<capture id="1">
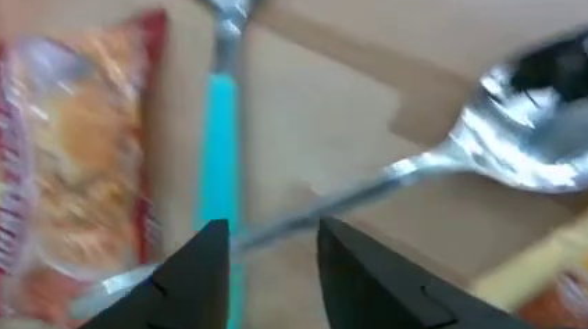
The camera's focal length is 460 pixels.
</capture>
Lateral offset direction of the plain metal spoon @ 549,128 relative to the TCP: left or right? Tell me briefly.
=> Looks like right.
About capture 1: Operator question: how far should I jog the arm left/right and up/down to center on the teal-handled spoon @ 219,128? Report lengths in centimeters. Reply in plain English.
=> 1.8 cm to the left and 1.1 cm up in the gripper's own frame.
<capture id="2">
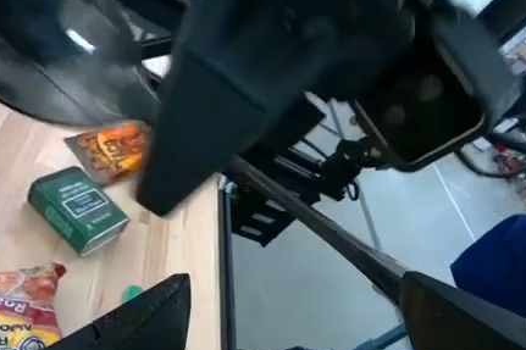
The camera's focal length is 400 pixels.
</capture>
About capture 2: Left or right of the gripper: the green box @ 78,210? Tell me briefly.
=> left
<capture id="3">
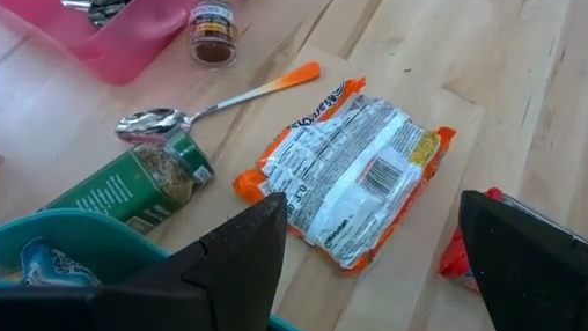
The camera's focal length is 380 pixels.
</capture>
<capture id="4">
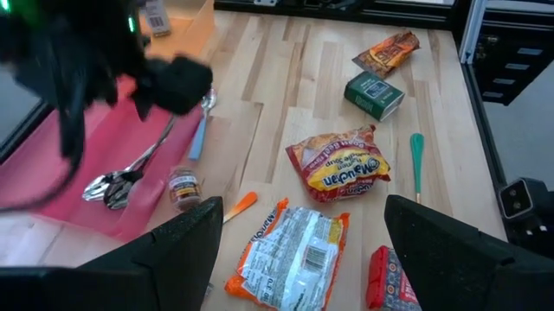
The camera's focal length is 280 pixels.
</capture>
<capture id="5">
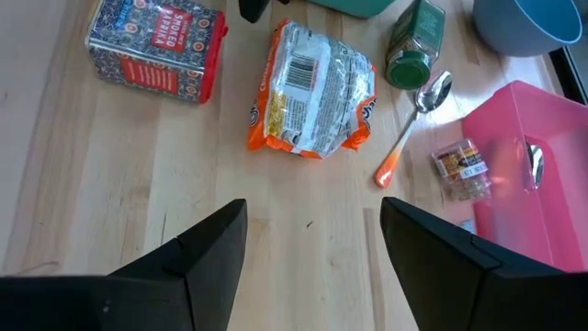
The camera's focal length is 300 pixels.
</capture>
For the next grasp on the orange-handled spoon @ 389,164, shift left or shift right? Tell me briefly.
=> Right for the orange-handled spoon @ 389,164.
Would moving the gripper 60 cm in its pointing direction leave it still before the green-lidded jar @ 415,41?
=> No.
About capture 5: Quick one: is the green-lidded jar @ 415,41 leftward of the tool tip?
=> No.
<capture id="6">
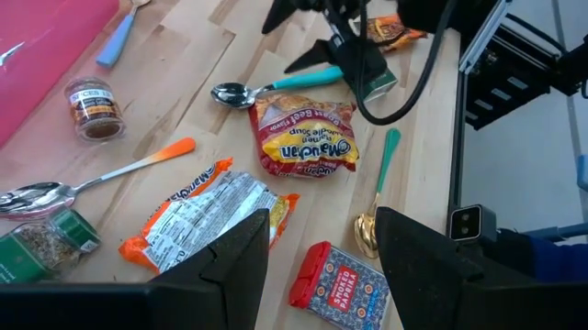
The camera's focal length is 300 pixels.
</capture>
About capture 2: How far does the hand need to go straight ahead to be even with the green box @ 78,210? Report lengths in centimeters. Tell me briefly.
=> It's 26.9 cm.
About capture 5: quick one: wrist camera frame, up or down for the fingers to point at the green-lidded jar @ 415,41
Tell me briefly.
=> Up.
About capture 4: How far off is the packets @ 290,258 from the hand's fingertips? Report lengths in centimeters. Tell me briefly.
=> Estimated at 22.5 cm.
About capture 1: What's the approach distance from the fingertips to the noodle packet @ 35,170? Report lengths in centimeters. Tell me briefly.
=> Something like 5.5 cm.
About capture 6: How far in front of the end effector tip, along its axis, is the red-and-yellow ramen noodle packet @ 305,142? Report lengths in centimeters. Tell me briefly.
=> The red-and-yellow ramen noodle packet @ 305,142: 22.1 cm.
